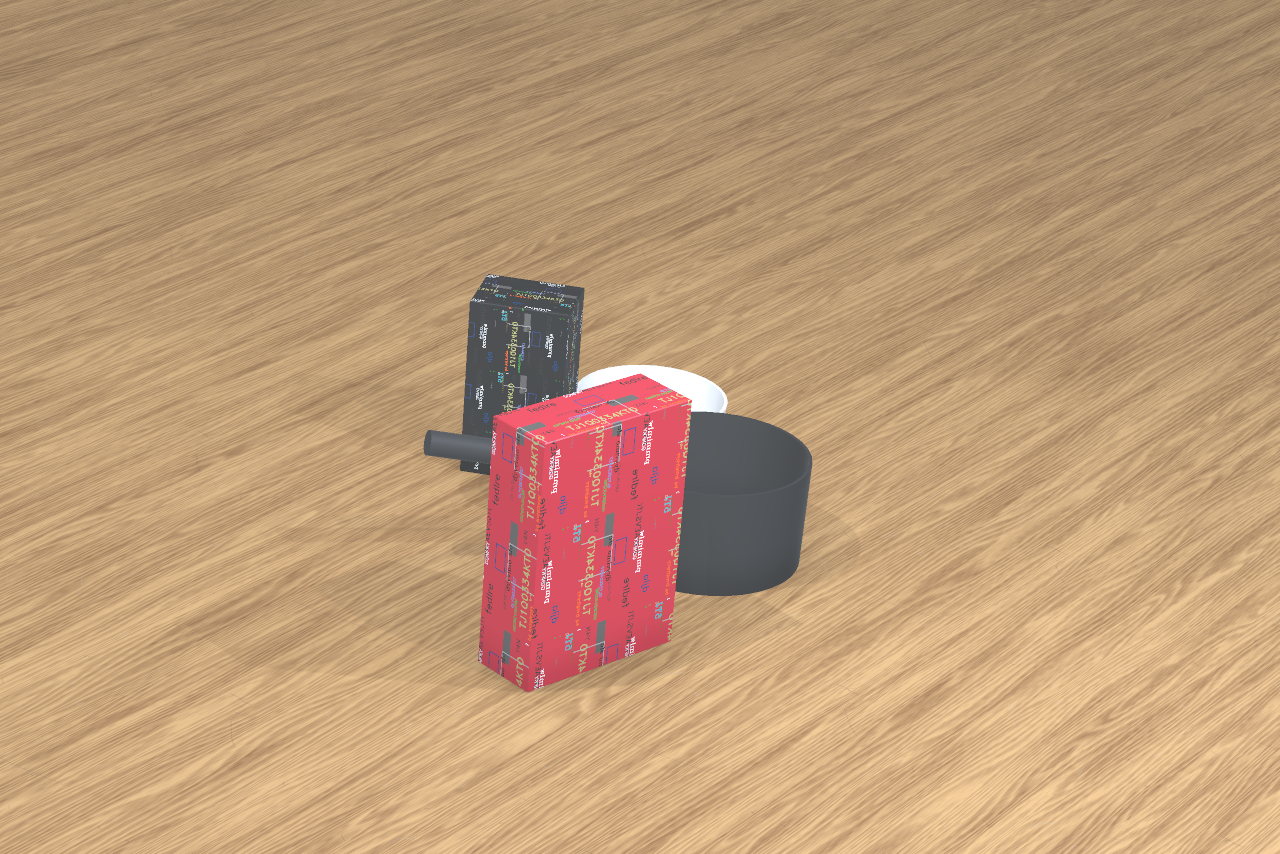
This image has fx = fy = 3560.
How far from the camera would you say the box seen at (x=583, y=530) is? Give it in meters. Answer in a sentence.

The box seen at (x=583, y=530) appears at a camera distance of 2.81 m.

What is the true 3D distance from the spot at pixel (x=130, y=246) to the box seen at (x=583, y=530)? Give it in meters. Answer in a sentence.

The real-world distance between the spot at pixel (x=130, y=246) and the box seen at (x=583, y=530) is approximately 0.98 m.

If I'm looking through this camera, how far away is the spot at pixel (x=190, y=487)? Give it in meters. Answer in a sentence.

Relative to the camera, the spot at pixel (x=190, y=487) sits at a depth of 3.12 m.

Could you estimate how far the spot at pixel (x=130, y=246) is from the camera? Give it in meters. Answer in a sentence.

The camera sees the spot at pixel (x=130, y=246) at a depth of 3.62 m.

